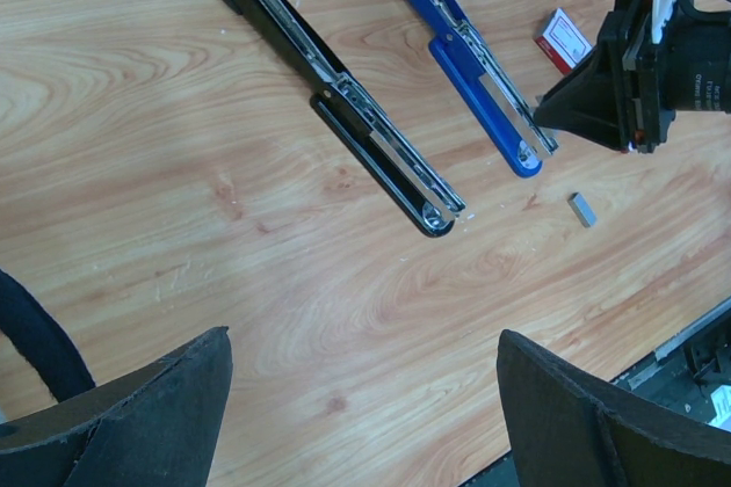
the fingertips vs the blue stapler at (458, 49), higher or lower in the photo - lower
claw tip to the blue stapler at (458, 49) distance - 347 millimeters
